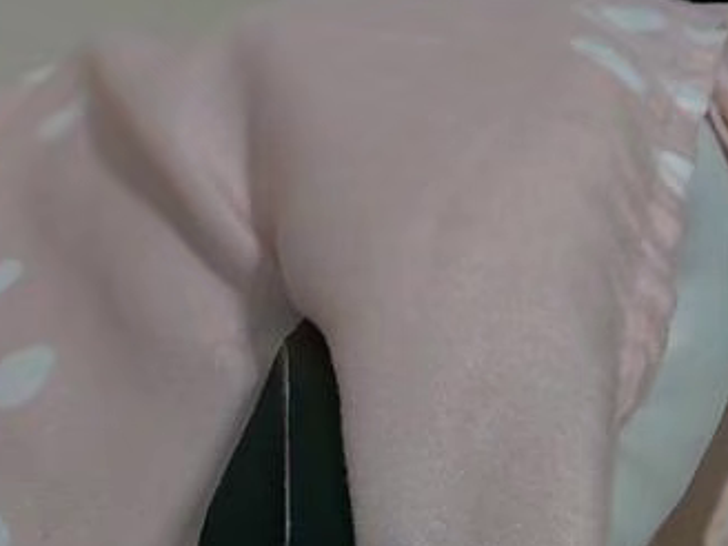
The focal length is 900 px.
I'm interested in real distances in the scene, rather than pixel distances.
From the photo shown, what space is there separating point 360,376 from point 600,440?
0.02 m

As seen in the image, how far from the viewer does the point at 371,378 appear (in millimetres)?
75

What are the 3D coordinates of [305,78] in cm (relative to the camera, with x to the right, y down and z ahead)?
(-0.8, -2.7, 12.3)

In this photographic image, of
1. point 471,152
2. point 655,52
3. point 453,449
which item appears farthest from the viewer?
point 655,52

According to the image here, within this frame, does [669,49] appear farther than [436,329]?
Yes

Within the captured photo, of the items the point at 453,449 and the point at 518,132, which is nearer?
the point at 453,449

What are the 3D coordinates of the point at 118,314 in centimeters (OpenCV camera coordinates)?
(-3.3, 0.5, 12.0)

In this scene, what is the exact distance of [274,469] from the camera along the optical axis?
6.8 centimetres

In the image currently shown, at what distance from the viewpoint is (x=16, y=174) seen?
15.9 centimetres

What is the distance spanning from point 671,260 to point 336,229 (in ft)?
0.15

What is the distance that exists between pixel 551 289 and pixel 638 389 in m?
0.02

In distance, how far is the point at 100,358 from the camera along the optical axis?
117 millimetres

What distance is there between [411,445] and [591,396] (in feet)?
0.05

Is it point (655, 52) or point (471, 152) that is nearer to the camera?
point (471, 152)

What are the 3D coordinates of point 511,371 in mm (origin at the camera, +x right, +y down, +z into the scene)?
(12, 8, 77)

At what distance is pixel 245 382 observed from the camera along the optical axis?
10.4 cm

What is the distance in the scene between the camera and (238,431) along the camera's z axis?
101 mm

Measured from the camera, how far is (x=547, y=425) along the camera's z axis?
0.07 m

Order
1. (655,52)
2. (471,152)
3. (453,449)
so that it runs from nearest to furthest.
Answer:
(453,449)
(471,152)
(655,52)

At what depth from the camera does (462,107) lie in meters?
0.11

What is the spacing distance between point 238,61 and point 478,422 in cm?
7.9

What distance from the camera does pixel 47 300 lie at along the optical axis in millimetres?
130

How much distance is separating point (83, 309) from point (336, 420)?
0.07 meters
